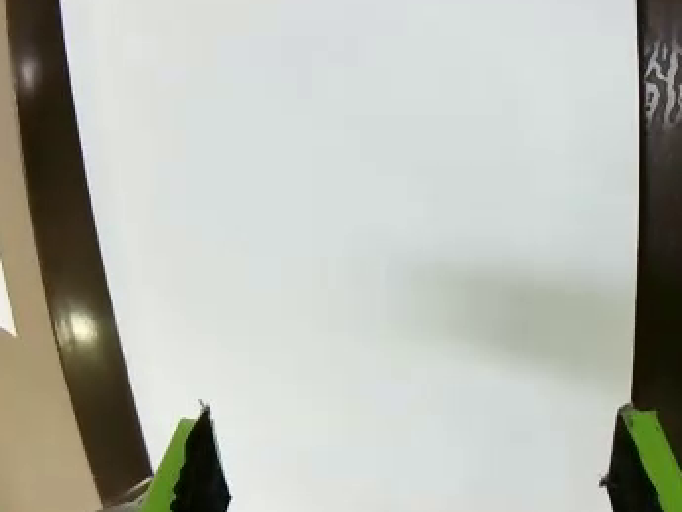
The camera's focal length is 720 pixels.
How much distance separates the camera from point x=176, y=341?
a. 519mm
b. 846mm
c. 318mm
c
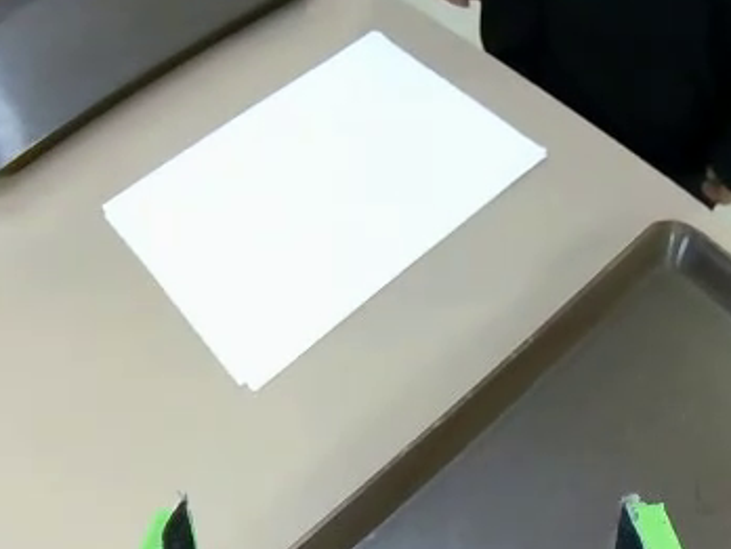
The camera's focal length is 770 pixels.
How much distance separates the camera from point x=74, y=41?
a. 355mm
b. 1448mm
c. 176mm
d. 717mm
d
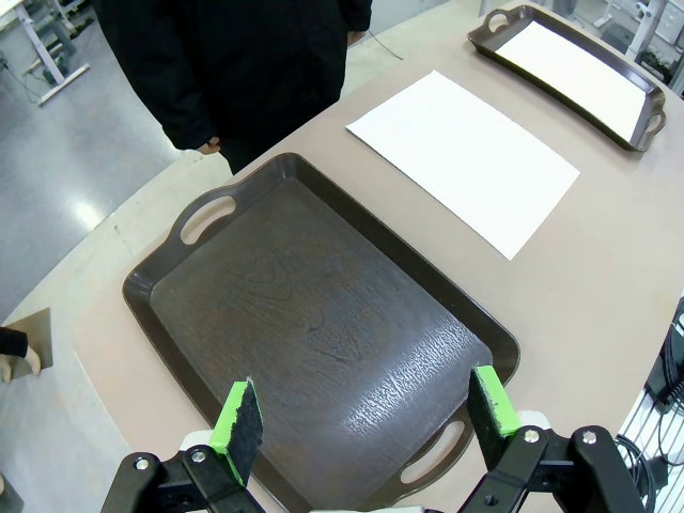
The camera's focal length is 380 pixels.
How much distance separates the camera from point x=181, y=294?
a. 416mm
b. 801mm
a
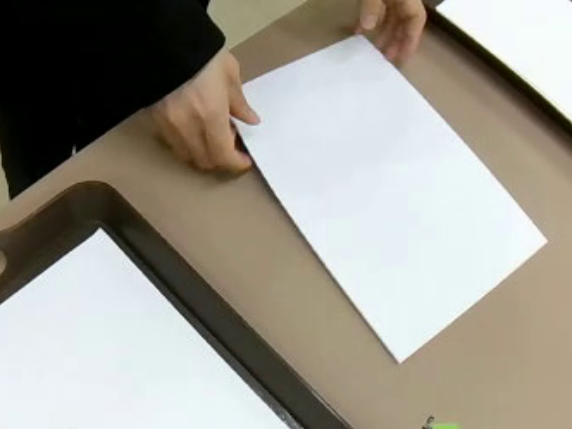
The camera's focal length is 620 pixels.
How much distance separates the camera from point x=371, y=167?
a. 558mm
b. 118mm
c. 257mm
a
